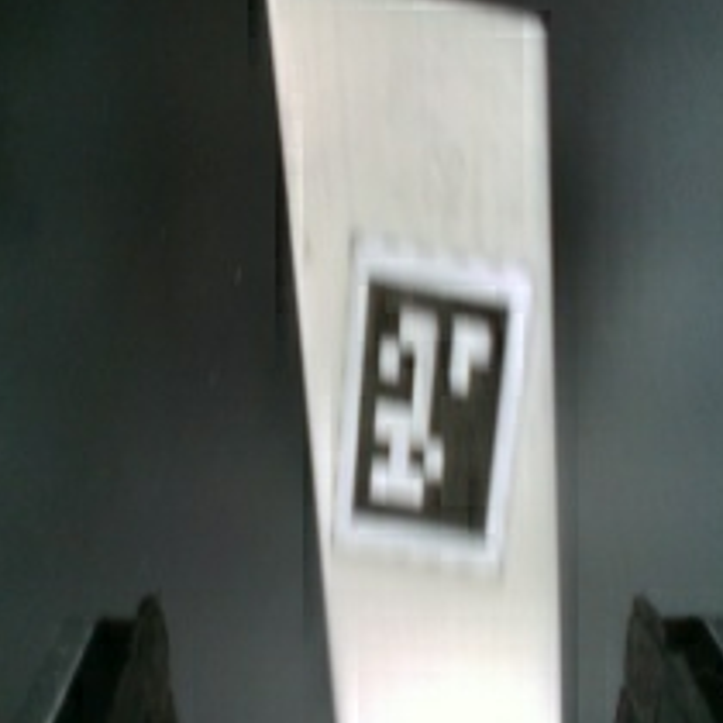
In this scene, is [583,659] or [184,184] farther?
[583,659]

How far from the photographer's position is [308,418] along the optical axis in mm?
114

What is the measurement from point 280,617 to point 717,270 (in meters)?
0.10

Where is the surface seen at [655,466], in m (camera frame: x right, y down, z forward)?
(0.066, 0.013, 0.121)

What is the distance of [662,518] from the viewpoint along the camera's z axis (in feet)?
0.41

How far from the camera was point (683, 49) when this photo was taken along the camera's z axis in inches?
4.25

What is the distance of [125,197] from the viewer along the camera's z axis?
10.8cm

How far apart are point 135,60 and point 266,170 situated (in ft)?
0.09

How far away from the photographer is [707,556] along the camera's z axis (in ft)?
0.41

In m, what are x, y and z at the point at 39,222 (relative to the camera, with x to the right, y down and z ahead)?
(-0.063, -0.015, 0.108)

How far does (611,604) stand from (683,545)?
0.058 feet

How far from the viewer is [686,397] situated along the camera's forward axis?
0.12 meters

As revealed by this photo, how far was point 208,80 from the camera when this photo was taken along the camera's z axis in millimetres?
105

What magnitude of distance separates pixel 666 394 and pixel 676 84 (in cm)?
3.7

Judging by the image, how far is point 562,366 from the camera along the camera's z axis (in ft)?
0.38

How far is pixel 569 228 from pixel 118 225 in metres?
0.09

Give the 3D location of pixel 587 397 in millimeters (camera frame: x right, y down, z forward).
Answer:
(49, 4, 118)

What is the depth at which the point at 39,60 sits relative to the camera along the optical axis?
10.3cm

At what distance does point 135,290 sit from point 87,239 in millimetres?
11
